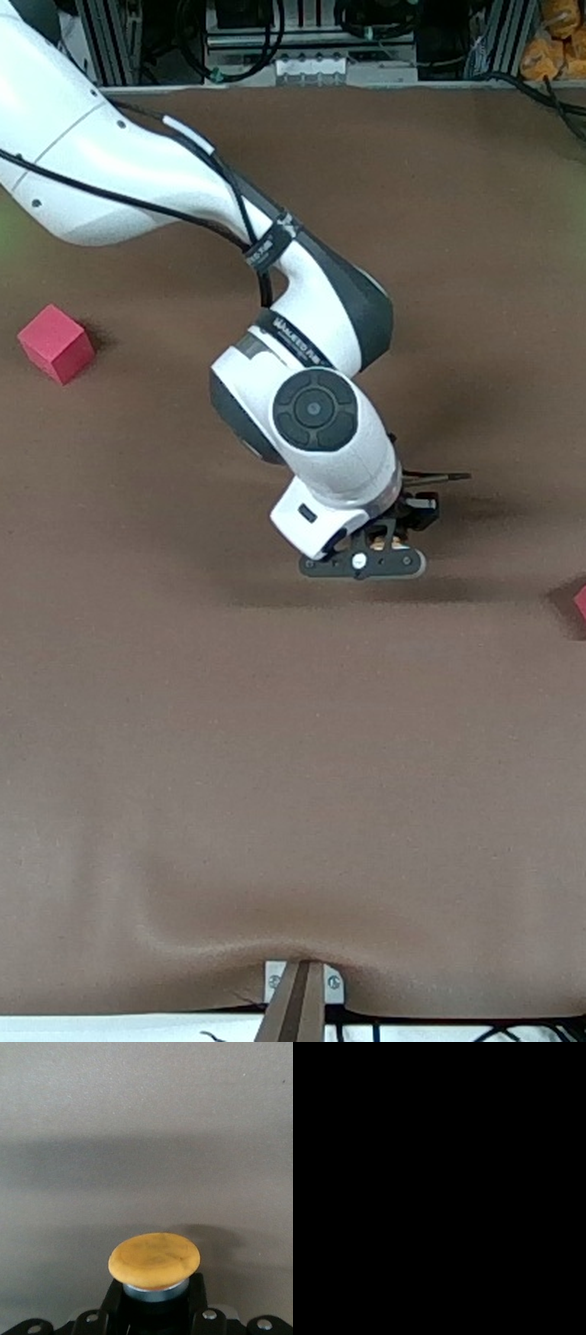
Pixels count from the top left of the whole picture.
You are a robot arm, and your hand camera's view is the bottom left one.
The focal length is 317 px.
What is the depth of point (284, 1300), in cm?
16.3
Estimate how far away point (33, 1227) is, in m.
0.188
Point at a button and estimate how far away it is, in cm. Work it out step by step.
Pixel: (154, 1260)
Edge pixels: (108, 1261), (200, 1261)
Size in the image = 200 - 108 = 92 px
Real size ~ 3.9 cm
Depth = focal length * real size / size in the image = 317 * 3.9 / 92 = 13.4 cm
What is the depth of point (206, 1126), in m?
0.156
